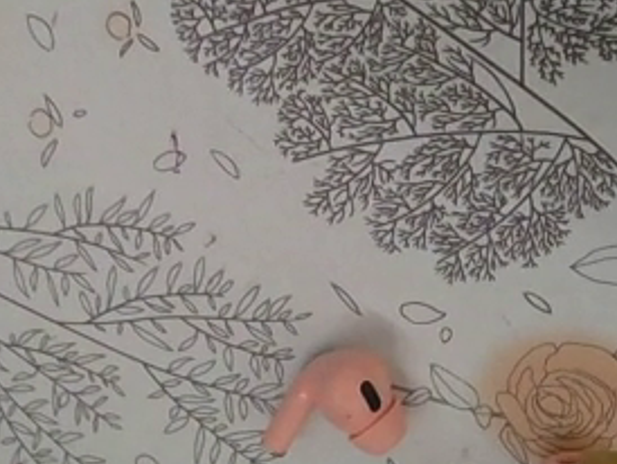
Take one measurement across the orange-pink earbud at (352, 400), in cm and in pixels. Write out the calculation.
True size ≈ 2.4 cm
Edge pixels: (284, 400), (399, 400)
Size in pixels = 399 - 284 = 115 px
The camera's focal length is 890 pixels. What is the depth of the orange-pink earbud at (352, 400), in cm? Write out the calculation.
Depth = focal length * true size / size in pixels = 890 * 2.4 / 115 = 18.6 cm
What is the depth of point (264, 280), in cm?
18.5
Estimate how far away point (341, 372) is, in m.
0.172
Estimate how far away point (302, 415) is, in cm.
18.3
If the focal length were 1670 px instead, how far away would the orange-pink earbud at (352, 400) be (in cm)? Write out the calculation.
Depth = focal length * true size / size in pixels = 1670 * 2.4 / 115 = 34.9 cm
